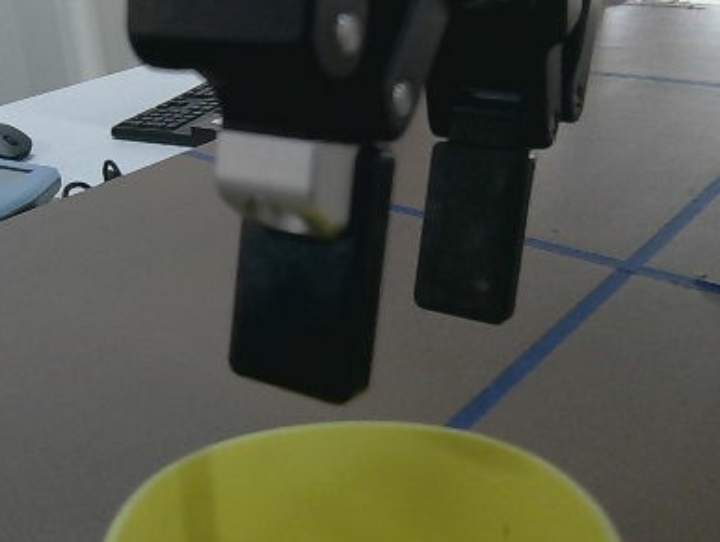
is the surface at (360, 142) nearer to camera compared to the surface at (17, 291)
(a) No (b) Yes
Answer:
(b) Yes
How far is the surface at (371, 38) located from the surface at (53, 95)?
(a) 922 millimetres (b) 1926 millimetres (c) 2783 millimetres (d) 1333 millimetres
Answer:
(d) 1333 millimetres
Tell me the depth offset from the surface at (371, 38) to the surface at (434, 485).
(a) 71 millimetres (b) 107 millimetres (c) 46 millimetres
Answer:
(c) 46 millimetres
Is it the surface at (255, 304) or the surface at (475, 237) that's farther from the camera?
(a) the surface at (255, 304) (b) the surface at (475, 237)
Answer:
(b) the surface at (475, 237)
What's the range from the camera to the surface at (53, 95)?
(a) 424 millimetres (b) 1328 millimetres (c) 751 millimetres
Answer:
(b) 1328 millimetres
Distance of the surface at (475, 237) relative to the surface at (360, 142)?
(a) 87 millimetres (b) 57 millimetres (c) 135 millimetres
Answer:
(a) 87 millimetres
